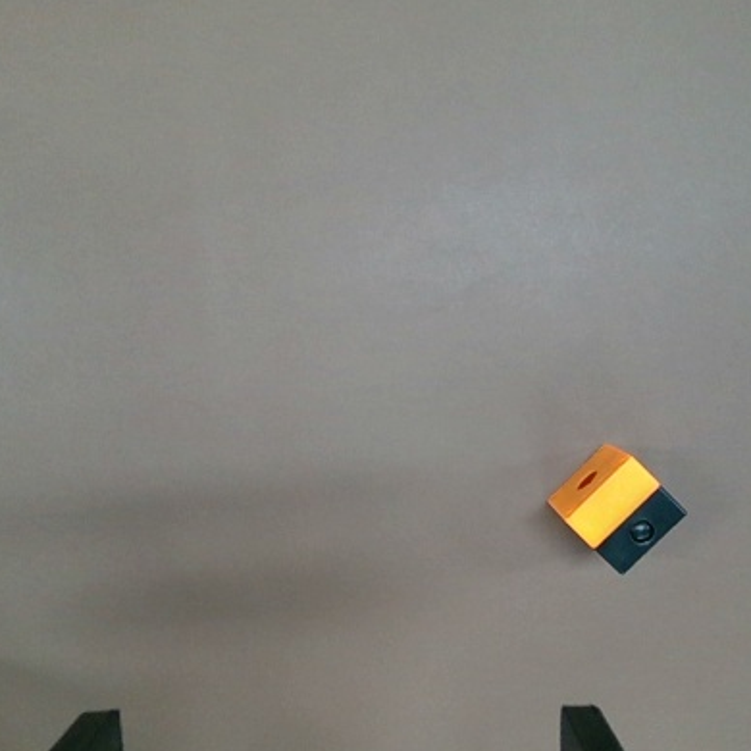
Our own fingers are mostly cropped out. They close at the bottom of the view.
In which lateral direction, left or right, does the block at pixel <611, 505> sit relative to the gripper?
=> right
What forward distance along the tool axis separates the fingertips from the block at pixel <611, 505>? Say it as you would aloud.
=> forty centimetres
